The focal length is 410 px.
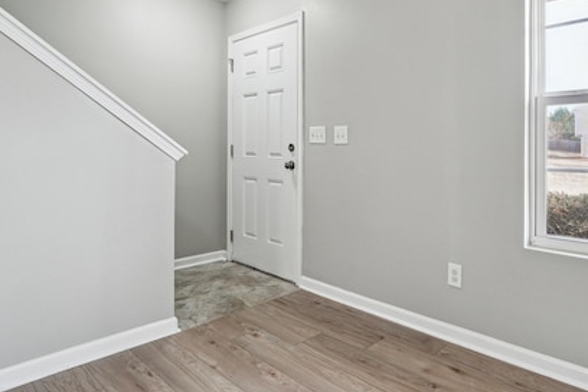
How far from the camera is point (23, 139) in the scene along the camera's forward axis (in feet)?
6.56

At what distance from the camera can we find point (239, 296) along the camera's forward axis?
9.96ft

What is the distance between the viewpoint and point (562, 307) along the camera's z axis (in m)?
1.78

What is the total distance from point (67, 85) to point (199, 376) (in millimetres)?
1502

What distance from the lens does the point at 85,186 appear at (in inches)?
85.7

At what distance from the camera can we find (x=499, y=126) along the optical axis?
190cm

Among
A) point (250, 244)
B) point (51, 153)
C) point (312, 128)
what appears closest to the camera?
point (51, 153)

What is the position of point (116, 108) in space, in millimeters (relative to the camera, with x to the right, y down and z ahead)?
(-892, -457, 2195)

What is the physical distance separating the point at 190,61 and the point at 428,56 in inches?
89.3

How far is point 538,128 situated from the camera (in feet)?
5.95

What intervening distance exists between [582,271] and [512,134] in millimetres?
689

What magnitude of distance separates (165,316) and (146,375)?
43cm

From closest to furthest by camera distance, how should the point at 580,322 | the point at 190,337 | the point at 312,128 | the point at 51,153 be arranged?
1. the point at 580,322
2. the point at 51,153
3. the point at 190,337
4. the point at 312,128

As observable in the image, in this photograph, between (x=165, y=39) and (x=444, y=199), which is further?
(x=165, y=39)

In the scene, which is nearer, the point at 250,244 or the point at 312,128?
the point at 312,128

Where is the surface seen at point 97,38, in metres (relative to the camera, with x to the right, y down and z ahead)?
(-1.46, -1.20, 3.20)

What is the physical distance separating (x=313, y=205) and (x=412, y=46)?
1.34 meters

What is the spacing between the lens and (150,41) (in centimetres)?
342

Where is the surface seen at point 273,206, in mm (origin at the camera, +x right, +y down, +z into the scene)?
(-148, 74, 3400)

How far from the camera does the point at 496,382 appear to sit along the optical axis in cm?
184

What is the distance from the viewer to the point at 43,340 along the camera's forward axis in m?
2.14

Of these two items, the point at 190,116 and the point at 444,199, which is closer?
the point at 444,199

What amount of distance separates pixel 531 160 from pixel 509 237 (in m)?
0.39
